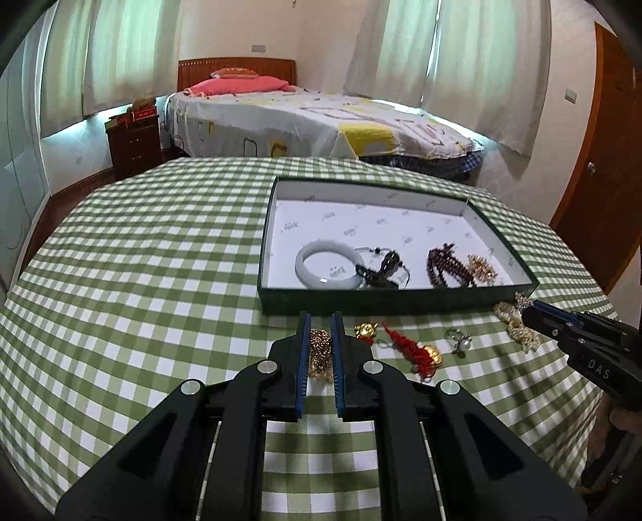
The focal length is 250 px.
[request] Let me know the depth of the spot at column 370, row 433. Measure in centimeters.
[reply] Around 13.4 cm
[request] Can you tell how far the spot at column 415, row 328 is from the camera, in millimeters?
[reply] Around 207 mm
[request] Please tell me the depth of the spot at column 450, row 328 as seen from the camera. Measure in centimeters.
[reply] Around 20.8 cm
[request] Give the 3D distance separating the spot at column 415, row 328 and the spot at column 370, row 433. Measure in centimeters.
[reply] Around 10.5 cm
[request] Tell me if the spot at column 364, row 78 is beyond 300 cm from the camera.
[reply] No
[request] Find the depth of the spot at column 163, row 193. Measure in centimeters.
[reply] Around 34.6 cm
